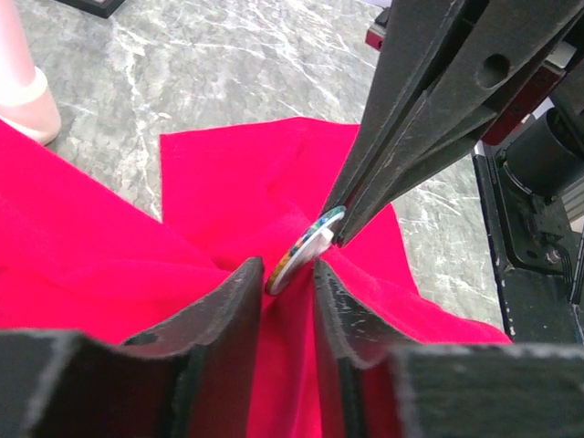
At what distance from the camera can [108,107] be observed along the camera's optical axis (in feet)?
0.988

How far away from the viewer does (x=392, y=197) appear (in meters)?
0.155

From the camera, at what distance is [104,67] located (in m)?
0.321

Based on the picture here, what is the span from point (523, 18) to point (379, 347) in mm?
95

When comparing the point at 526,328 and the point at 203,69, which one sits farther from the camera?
the point at 203,69

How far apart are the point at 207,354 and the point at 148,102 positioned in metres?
0.288

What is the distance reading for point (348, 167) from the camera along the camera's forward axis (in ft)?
0.469

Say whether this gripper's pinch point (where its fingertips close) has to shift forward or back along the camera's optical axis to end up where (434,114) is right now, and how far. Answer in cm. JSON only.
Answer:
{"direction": "back", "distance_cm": 2.6}

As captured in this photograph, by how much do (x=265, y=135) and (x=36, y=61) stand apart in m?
0.184

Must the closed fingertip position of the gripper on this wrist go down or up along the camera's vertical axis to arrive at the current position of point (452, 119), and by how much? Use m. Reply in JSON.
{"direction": "up", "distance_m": 0.050}

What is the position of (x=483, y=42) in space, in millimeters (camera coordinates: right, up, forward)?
(54, 50, 110)

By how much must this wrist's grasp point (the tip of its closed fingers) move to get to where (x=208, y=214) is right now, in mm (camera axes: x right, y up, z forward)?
(-55, 21, 120)

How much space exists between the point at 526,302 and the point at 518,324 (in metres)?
0.023

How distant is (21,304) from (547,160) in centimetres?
38.6

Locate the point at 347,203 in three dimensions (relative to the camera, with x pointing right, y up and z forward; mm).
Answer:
(21, 6, 147)

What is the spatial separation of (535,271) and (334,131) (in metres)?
0.205

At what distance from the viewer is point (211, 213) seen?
0.271 meters

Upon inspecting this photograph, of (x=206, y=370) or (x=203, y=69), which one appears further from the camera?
(x=203, y=69)

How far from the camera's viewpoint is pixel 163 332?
8.0 centimetres

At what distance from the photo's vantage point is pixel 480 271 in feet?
1.009

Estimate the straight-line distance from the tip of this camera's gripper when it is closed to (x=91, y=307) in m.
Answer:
0.124

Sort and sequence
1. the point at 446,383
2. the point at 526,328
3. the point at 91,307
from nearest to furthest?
1. the point at 446,383
2. the point at 91,307
3. the point at 526,328

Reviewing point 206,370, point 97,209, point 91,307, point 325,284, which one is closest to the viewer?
point 206,370

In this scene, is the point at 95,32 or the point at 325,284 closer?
the point at 325,284

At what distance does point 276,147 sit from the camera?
0.314m

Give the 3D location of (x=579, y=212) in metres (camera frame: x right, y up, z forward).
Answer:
(0.265, 0.006, 0.352)

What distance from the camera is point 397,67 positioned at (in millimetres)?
126
